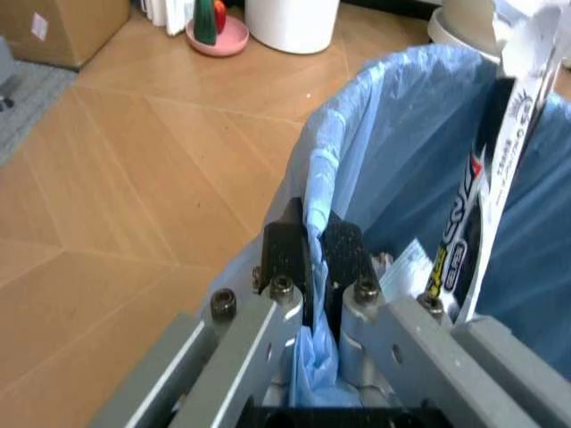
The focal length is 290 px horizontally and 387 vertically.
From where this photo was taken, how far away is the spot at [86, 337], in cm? 44.1cm.
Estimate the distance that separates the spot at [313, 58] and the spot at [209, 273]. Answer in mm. 756mm.
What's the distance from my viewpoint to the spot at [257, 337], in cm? 7.0cm.
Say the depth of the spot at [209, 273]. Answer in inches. 20.7in.
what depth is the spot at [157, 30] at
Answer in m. 0.978m.
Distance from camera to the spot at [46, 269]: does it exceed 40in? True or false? False.
